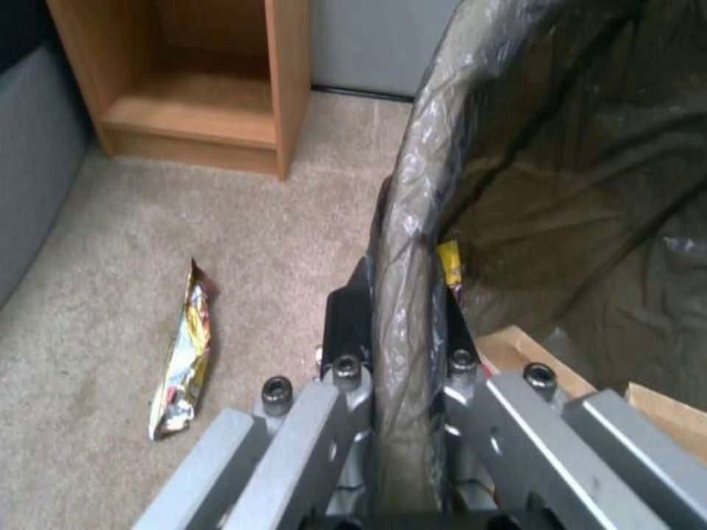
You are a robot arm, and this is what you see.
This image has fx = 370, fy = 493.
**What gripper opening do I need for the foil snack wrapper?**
0.062 meters

